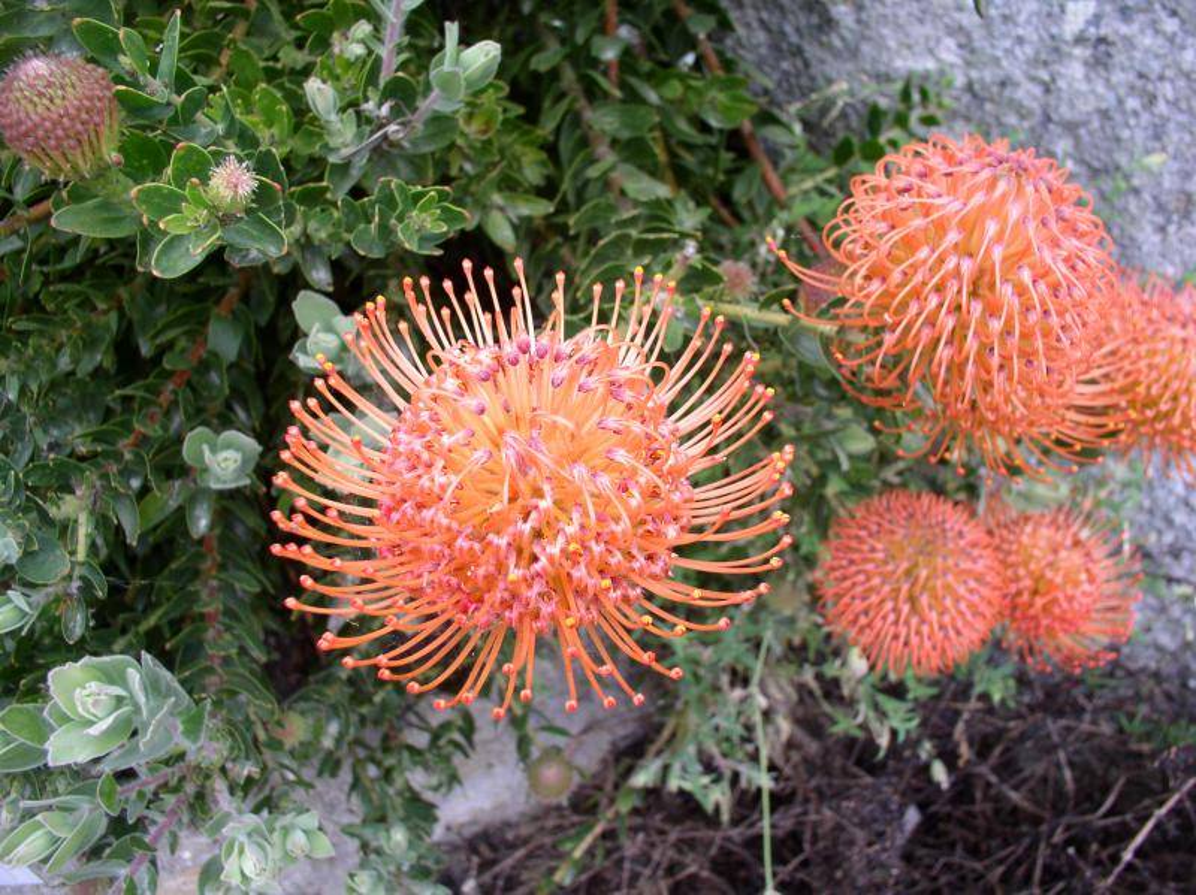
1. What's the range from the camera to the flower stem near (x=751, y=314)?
Maybe 47.0 cm.
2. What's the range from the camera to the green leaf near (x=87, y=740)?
Maybe 38.2 cm.
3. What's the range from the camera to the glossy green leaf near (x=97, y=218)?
Maybe 41.0 cm.
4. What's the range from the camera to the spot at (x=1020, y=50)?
Maybe 58.0 cm.
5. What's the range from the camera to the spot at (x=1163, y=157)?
Maybe 56.5 cm.
